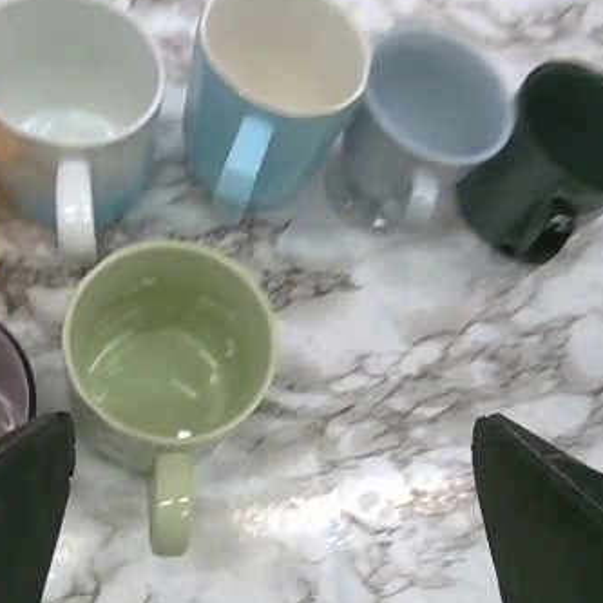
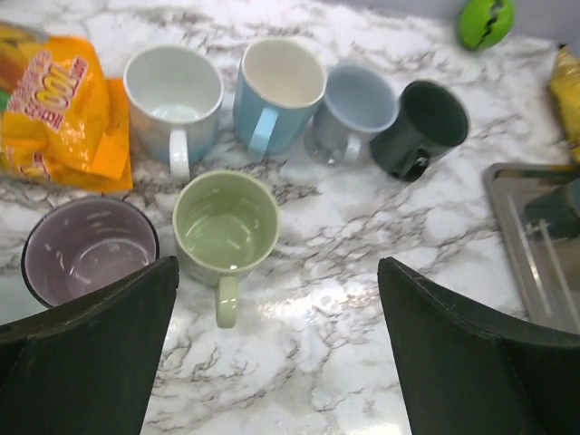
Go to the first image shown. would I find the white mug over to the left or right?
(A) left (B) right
A
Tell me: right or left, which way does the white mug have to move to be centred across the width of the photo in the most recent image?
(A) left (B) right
B
